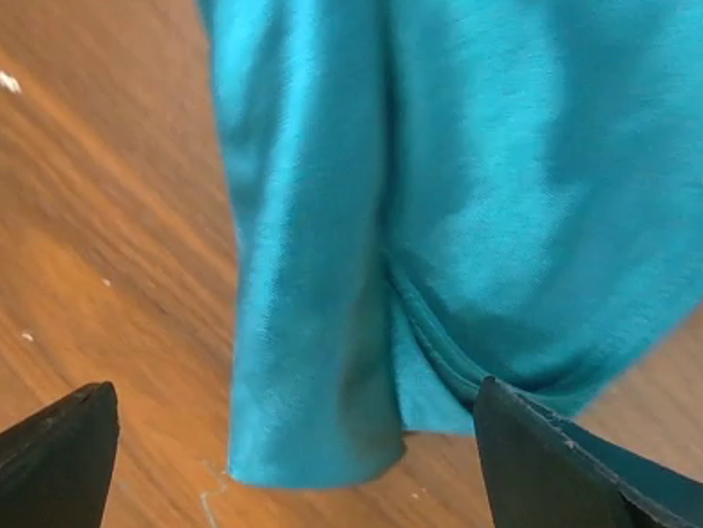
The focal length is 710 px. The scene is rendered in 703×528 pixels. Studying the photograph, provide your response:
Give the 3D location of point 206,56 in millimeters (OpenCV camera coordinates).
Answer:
(-38, -53, 186)

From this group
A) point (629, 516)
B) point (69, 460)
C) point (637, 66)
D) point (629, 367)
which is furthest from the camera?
point (629, 367)

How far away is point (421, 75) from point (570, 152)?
38mm

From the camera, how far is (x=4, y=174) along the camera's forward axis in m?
0.223

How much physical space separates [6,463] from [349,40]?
0.112 metres

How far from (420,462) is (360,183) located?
0.087 metres

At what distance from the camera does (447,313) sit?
0.606ft

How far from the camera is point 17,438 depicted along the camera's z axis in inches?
4.12

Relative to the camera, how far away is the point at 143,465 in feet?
0.809

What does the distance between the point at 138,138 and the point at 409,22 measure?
0.276 ft

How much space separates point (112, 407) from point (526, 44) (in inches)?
4.61

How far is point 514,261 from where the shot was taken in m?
0.175

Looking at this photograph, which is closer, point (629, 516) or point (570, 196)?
point (629, 516)

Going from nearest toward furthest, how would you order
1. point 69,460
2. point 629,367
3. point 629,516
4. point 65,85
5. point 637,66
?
point 629,516 → point 69,460 → point 637,66 → point 629,367 → point 65,85

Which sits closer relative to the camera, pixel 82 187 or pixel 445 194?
pixel 445 194

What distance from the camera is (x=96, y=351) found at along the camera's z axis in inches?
9.28

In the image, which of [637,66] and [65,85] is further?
[65,85]

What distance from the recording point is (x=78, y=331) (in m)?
0.235

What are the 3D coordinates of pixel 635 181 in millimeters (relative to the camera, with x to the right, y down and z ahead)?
(61, -18, 160)

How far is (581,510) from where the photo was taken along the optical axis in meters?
0.094

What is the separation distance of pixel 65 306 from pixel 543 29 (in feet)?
0.555

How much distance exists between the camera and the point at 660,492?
0.293 feet

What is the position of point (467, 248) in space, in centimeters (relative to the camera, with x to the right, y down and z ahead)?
(2.8, -0.4, 17.8)
